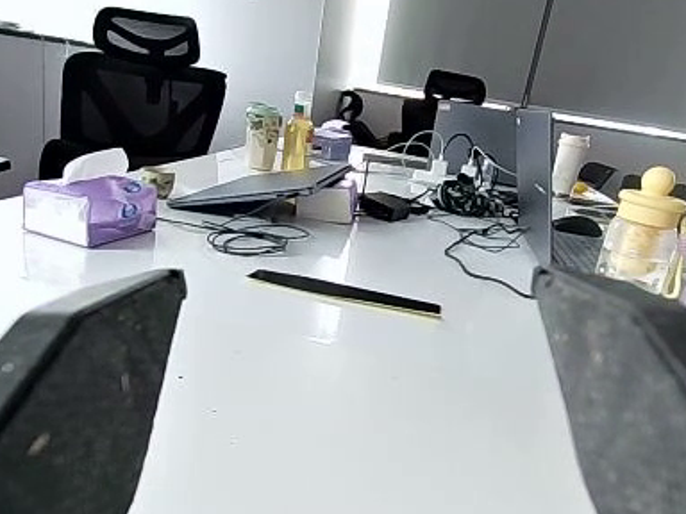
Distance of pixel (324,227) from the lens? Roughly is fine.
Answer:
The distance between the lens and pixel (324,227) is 87 centimeters.
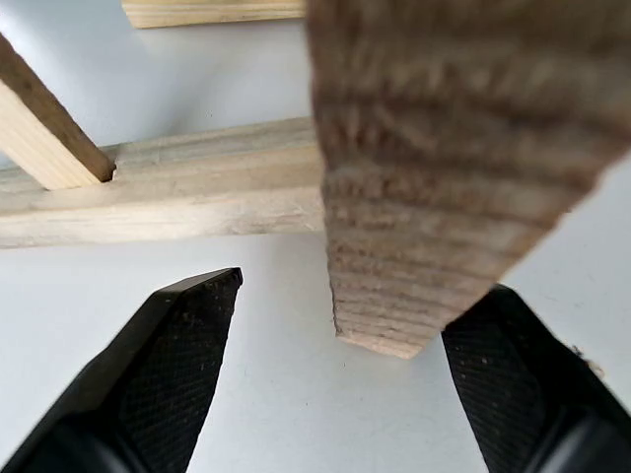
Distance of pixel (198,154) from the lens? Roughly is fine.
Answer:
The distance between the lens and pixel (198,154) is 12 centimeters.
